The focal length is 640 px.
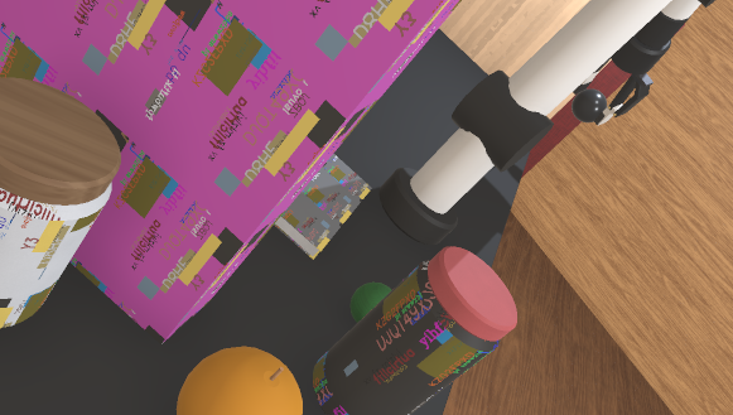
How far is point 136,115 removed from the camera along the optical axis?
0.340 meters

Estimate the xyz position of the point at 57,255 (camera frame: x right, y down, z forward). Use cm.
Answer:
(-14.9, 2.3, 30.7)

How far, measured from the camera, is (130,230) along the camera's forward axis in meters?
0.367

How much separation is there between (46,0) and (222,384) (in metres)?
0.216

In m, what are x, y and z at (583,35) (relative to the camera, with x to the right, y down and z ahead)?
(0.206, -0.163, 0.626)

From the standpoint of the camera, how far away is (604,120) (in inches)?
42.81

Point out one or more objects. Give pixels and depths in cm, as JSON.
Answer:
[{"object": "box", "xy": [211, 82], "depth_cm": 32.0}, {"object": "ball", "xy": [588, 105], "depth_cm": 108.7}, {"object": "jar", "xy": [414, 343], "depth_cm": 39.1}]

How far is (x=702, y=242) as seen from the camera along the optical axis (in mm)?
2571

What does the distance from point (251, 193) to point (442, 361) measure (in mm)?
157

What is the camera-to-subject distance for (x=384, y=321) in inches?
16.04

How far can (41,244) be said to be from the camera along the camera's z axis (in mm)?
292

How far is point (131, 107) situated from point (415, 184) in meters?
0.409

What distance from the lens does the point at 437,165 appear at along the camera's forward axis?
69.0 cm

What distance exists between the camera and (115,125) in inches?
13.63
